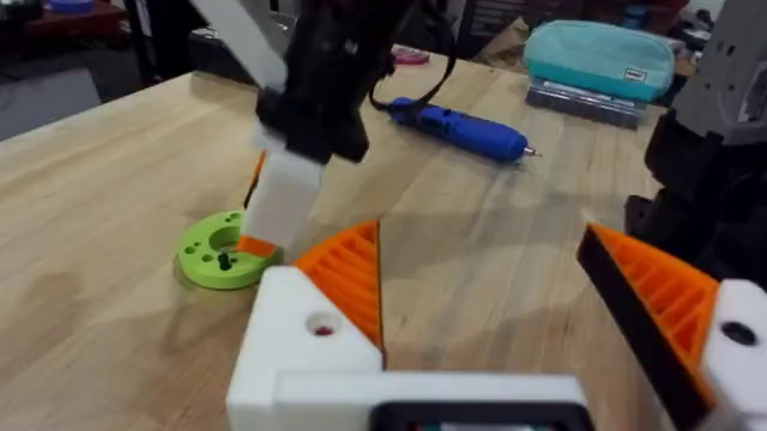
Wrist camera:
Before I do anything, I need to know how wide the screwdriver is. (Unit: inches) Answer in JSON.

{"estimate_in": 1.7}

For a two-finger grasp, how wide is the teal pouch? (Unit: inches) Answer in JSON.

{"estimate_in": 4.6}

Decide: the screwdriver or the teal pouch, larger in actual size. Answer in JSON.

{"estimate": "teal pouch"}

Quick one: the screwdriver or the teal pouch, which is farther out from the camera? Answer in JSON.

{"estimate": "teal pouch"}

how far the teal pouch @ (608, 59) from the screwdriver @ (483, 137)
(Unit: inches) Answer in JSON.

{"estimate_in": 13.4}

